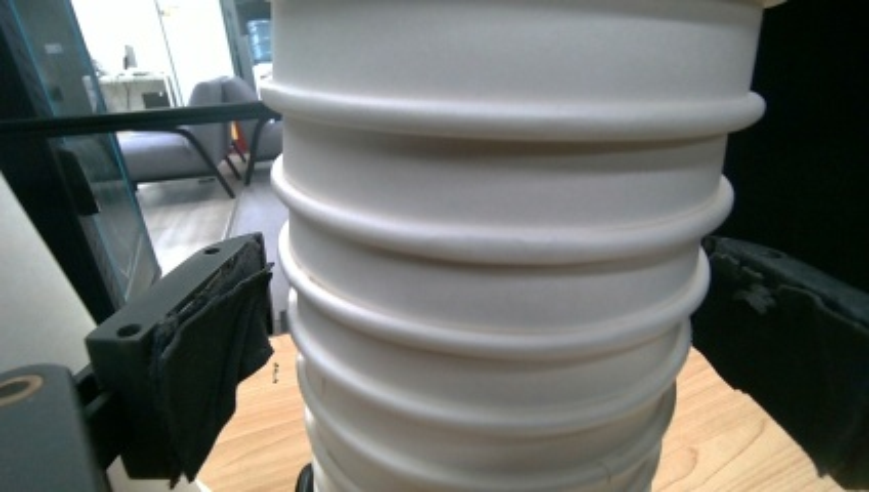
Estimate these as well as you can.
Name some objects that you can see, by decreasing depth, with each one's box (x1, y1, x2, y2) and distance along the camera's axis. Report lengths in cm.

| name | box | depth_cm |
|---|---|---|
| white desk | [98, 72, 178, 113] | 400.1 |
| gray armchair | [117, 80, 240, 197] | 288.8 |

